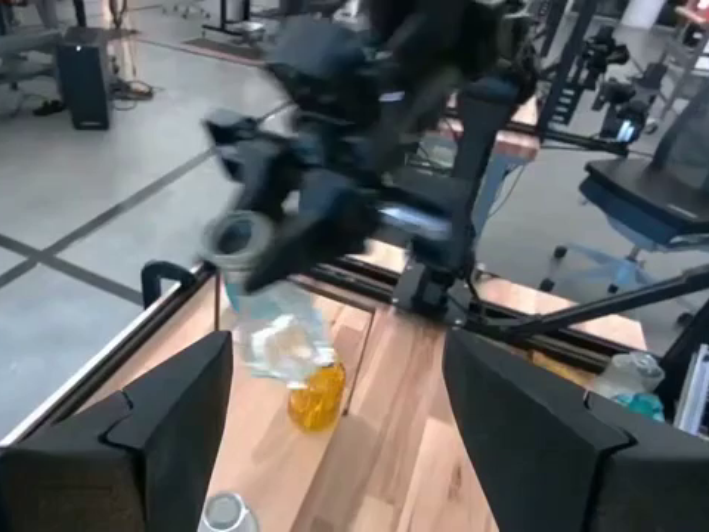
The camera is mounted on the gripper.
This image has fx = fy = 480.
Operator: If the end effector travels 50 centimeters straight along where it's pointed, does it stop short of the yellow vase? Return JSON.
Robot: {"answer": false}
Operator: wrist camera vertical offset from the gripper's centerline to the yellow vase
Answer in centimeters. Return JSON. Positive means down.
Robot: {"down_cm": 26.4}
